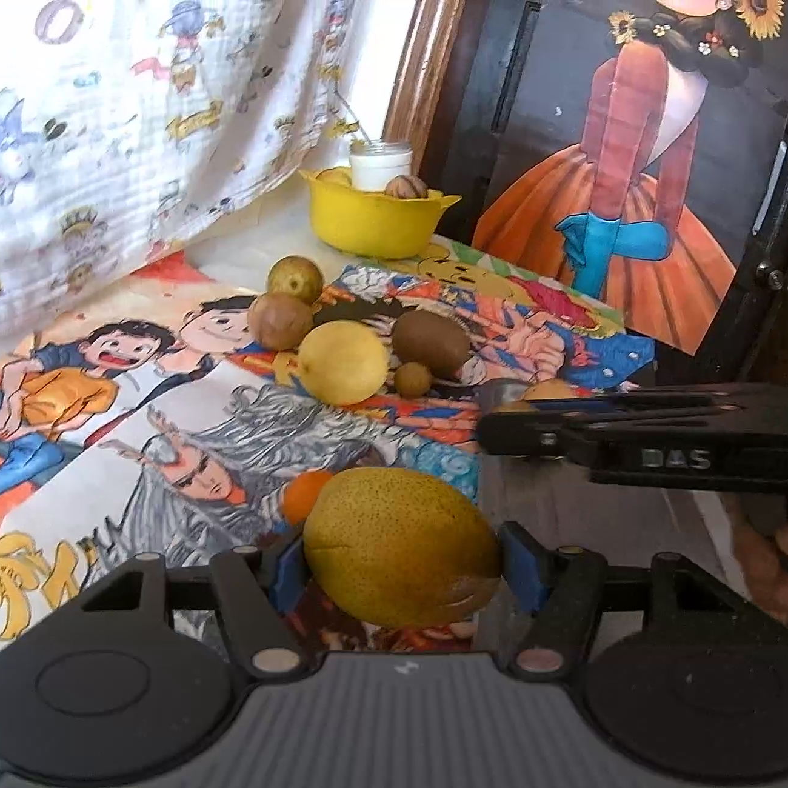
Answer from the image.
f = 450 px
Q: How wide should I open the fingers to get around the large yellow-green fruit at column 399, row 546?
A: 6.1 cm, roughly.
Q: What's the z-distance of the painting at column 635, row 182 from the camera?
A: Roughly 73.8 cm.
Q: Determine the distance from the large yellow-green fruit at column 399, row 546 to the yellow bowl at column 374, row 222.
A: Roughly 47.8 cm.
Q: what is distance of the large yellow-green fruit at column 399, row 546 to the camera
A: Roughly 11.9 cm from the viewpoint.
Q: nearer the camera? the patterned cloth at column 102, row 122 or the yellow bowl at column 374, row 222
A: That's the patterned cloth.
